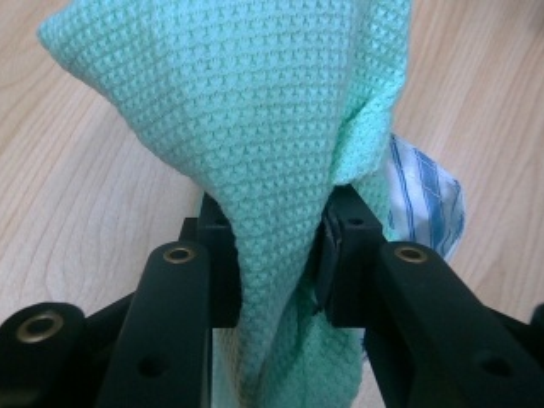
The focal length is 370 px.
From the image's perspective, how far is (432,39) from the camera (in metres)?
0.186

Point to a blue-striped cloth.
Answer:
(422,199)

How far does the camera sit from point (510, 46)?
0.188 m

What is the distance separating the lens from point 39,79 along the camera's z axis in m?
0.162

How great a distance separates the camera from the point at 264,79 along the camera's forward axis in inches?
2.88

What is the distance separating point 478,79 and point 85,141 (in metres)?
0.185

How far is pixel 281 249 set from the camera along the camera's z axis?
0.083 m

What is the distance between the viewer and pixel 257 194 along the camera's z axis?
0.079 meters

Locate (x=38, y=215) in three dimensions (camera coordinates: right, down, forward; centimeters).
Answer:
(-9.7, 0.5, 14.7)

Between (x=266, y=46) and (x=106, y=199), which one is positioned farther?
(x=106, y=199)

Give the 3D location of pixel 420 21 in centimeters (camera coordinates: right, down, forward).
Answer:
(7.4, -9.1, 18.8)

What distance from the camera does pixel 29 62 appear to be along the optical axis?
0.538 feet

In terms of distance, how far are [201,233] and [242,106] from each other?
0.030m

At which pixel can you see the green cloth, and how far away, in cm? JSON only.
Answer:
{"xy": [262, 128], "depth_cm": 7.5}

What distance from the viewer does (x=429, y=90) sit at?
0.178 m

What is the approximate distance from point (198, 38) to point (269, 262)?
48mm

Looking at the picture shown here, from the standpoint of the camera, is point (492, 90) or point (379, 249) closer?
point (379, 249)

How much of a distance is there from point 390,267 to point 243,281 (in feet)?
0.103

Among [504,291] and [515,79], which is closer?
[504,291]
